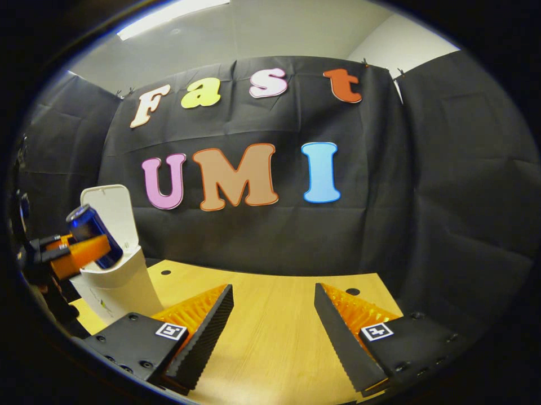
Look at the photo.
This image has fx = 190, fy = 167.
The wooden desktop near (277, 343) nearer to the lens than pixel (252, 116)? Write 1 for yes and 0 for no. 1
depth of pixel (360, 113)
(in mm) 742mm.
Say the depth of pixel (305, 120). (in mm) 752mm.
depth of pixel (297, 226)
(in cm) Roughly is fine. 77cm.
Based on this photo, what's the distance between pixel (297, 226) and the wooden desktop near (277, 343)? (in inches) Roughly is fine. 21in.
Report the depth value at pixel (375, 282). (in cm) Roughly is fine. 59cm.
